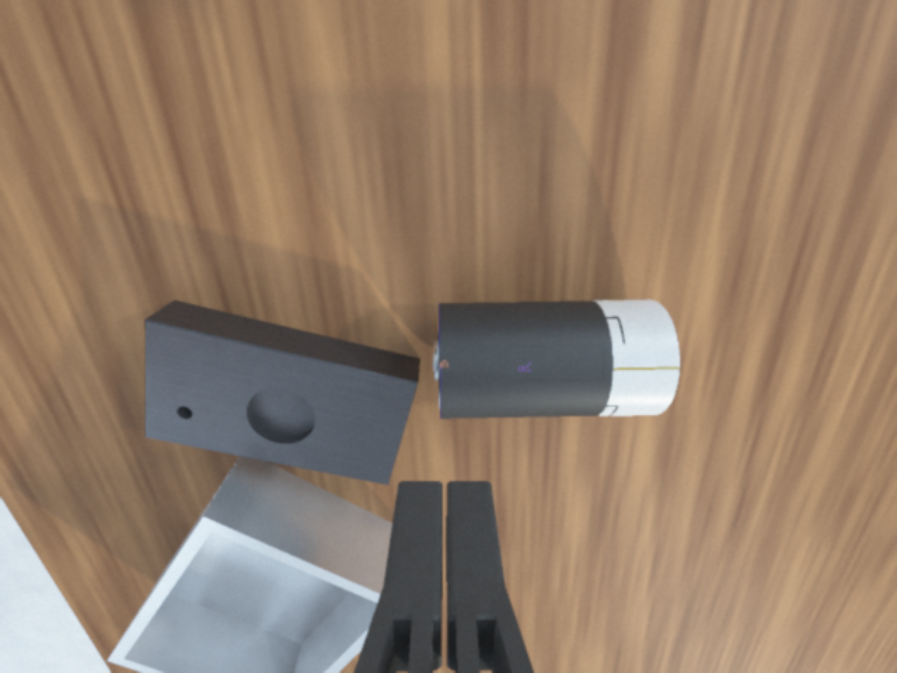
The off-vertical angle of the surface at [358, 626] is 1 degree.
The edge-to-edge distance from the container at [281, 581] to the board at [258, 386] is 0.012 m.
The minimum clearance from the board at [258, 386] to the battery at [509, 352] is 0.005 m.
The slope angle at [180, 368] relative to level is 0 degrees.
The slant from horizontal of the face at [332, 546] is 90 degrees.
